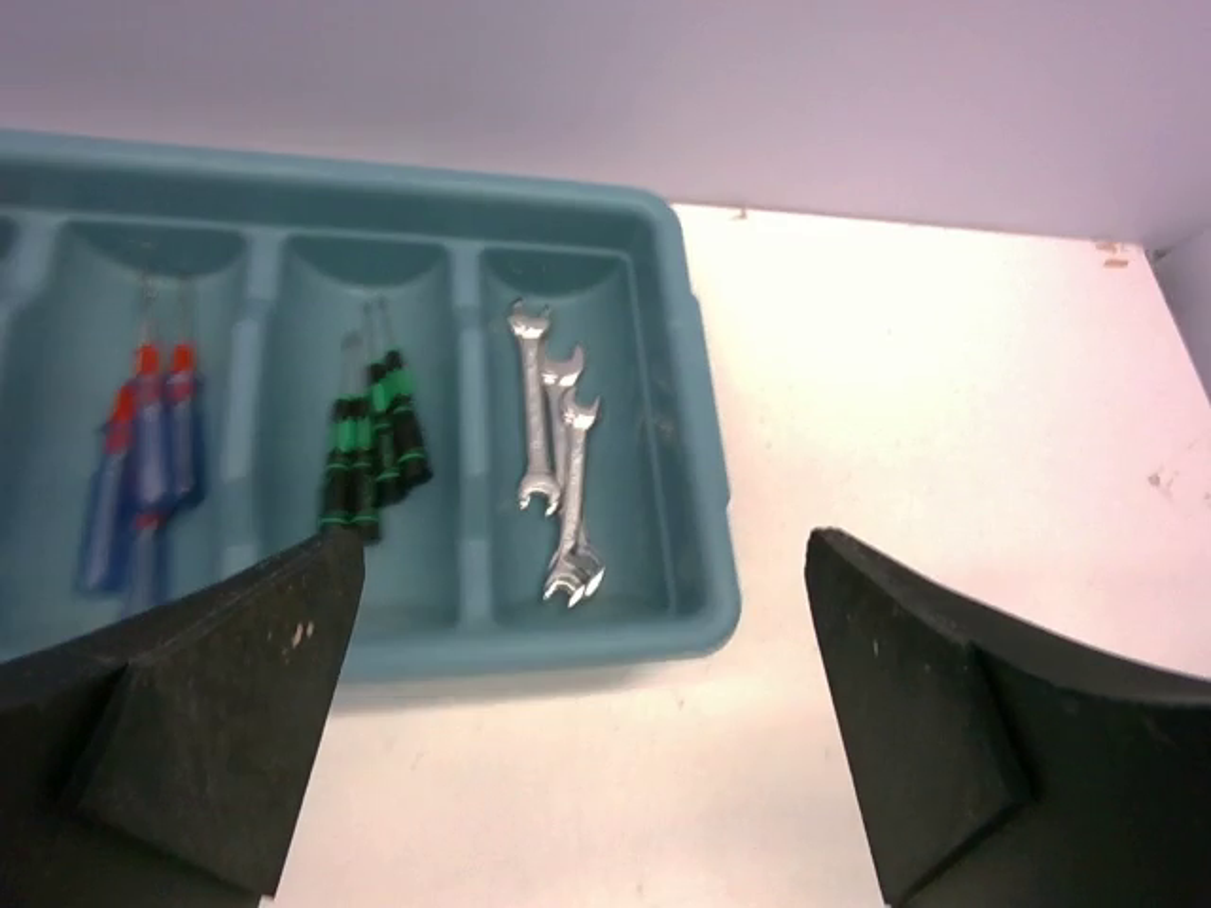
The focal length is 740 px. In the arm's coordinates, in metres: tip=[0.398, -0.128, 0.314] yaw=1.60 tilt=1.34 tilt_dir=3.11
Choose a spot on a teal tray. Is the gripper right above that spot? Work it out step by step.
Teal tray: pixel (284, 244)
Going straight down, the gripper lands at: (461, 723)
Gap right in the picture ≈ -0.138 m
Gap up in the picture ≈ 0.271 m
Picture right, in the arm's axes = (cos(yaw), sin(yaw)) = (cos(1.60), sin(1.60)) = (-0.029, 1.000)
Picture up, in the arm's axes = (-sin(yaw), cos(yaw)) = (-1.000, -0.029)
Move = gap right × picture right + gap up × picture up = -0.138 × (-0.029, 1.000) + 0.271 × (-1.000, -0.029) = (-0.267, -0.146) m
Goal = tip + move = (0.398, -0.128) + (-0.267, -0.146) = (0.131, -0.274) m
Length of the move = √((-0.267)² + (-0.146)²) = 0.304 m
Lined up (within 0.02 m)? 0.304 ≥ 0.02, so no
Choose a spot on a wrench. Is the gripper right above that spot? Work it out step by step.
Wrench: pixel (526, 330)
Going straight down, the gripper lands at: (461, 723)
Gap right in the picture ≈ 0.022 m
Gap up in the picture ≈ 0.264 m
Picture right, in the arm's axes = (cos(yaw), sin(yaw)) = (cos(1.60), sin(1.60)) = (-0.029, 1.000)
Picture up, in the arm's axes = (-sin(yaw), cos(yaw)) = (-1.000, -0.029)
Move = gap right × picture right + gap up × picture up = 0.022 × (-0.029, 1.000) + 0.264 × (-1.000, -0.029) = (-0.265, 0.014) m
Goal = tip + move = (0.398, -0.128) + (-0.265, 0.014) = (0.133, -0.114) m
Length of the move = √((-0.265)² + 0.014²) = 0.265 m
Lined up (within 0.02 m)? 0.265 ≥ 0.02, so no
